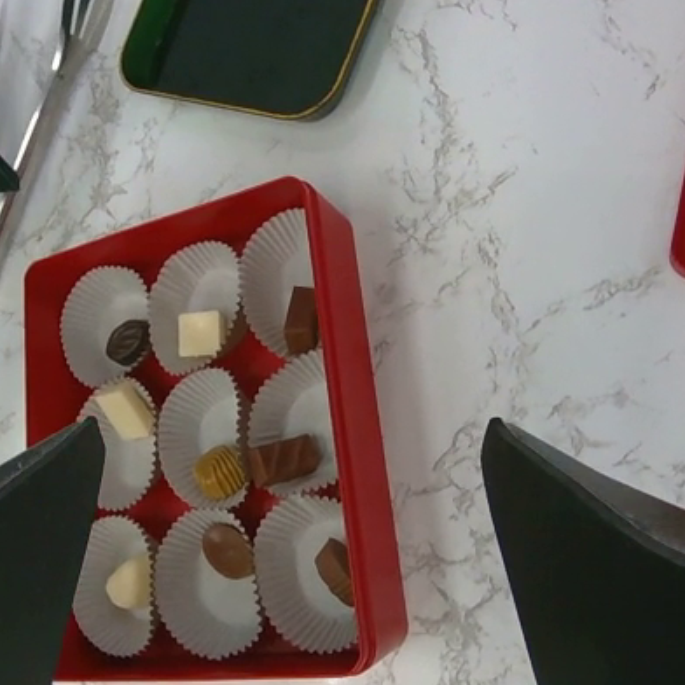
Is a right pan the correct fix for the red box at (53, 395) being off-centre?
(1) yes (2) no
2
Sweeping your eyes across from the right edge, would the red box at (53, 395) be seen before or after the midpoint?
(1) after (2) before
1
Does a rightward nudge carry the cream cube at (123, 408) away from the centre or toward the centre of the image?
(1) toward the centre (2) away from the centre
1
Suppose a robot drags the cream cube at (123, 408) a little to the left. Relative to the image, is that away from the centre or toward the centre?
(1) away from the centre (2) toward the centre
1
